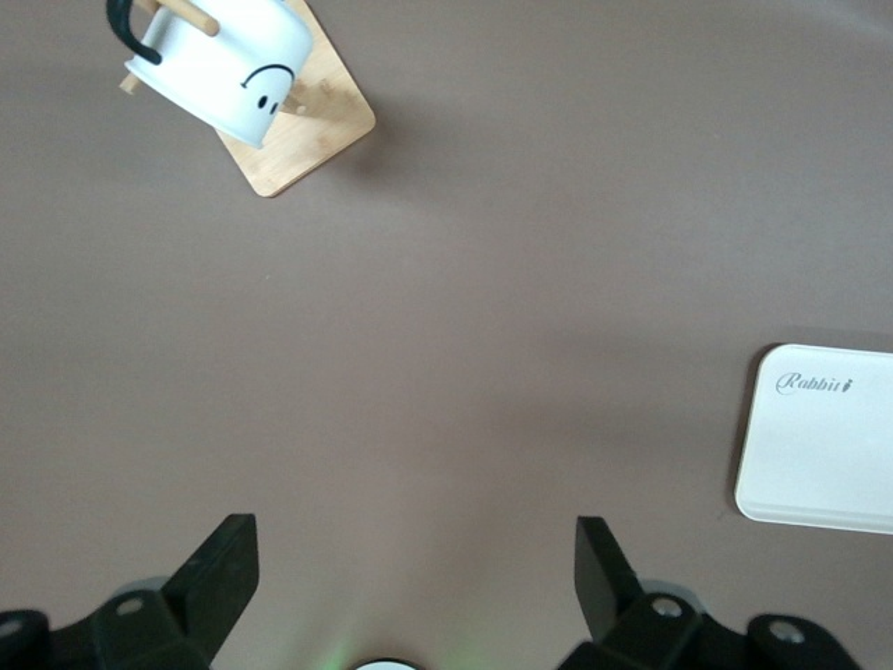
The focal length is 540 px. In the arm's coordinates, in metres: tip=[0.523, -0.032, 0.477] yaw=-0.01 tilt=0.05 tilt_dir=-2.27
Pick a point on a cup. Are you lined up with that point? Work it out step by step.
Cup: pixel (222, 64)
Where the gripper would land: (456, 341)
Offset right in the image ≈ -0.133 m
Offset up in the image ≈ 0.213 m
Image right, in the arm's axes = (cos(yaw), sin(yaw)) = (cos(-0.01), sin(-0.01)) = (1.000, -0.010)
Image up, in the arm's axes = (-sin(yaw), cos(yaw)) = (0.010, 1.000)
Move = offset right · image right + offset up · image up = -0.133 · (1.000, -0.010) + 0.213 · (0.010, 1.000) = (-0.131, 0.214) m
Goal = tip + move = (0.523, -0.032) + (-0.131, 0.214) = (0.392, 0.182) m
Distance to move = √((-0.131)² + 0.214²) = 0.251 m
Lined up (within 0.02 m)? 0.251 ≥ 0.02, so no
